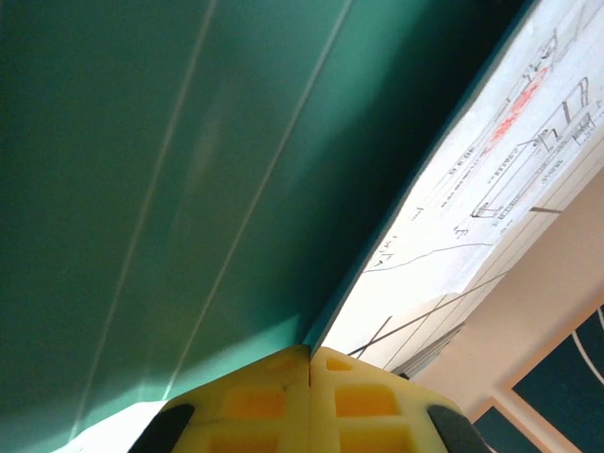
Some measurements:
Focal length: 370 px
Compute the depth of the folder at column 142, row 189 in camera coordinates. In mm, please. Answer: 50
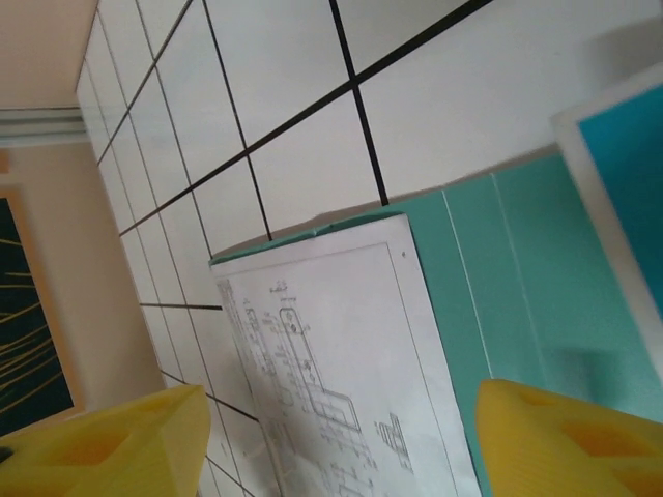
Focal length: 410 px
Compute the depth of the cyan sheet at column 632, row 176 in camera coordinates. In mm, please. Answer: 98
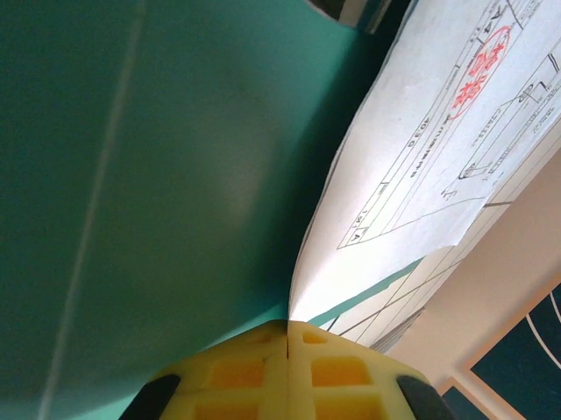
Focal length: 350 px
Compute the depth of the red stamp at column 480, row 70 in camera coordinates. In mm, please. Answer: 98
